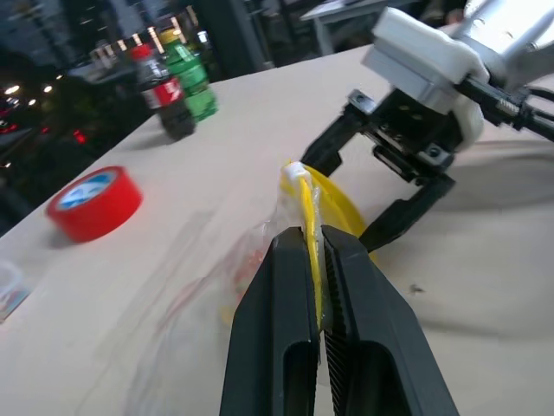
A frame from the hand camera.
Q: To pick up the red tape roll, how wide is it across? (Unit: centimetres) A rough figure will do. Leave out the unit.
A: 10
Q: How far away from the viewer does the red tape roll sit? (Unit: centimetres) A rough figure will do. Leave out the unit.
A: 39
